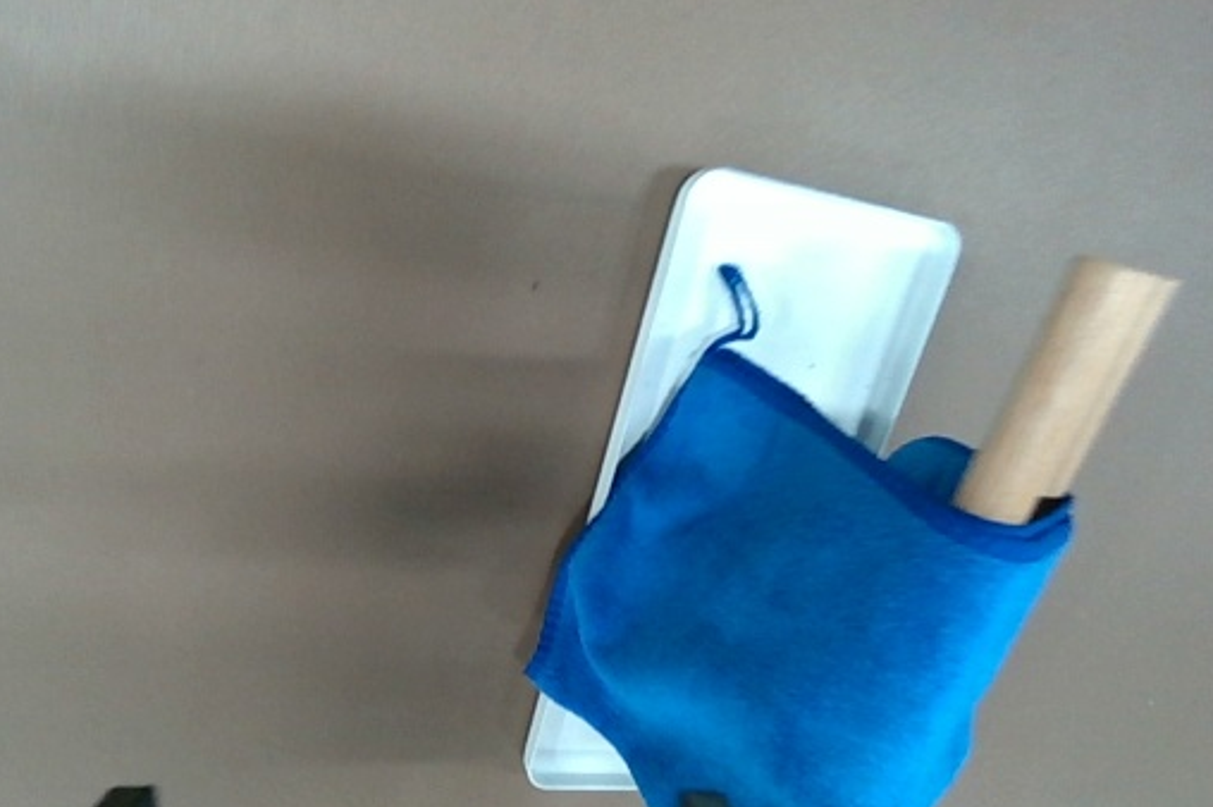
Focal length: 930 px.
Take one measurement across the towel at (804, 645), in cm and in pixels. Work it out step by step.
Actual size: about 13.7 cm
Endpoints: (579, 538), (971, 725)
Size in the image = sqrt((971 - 579)^2 + (725 - 538)^2) = 434 px
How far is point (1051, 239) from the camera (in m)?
0.342
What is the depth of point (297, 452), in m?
0.308
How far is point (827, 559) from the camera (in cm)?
24.0
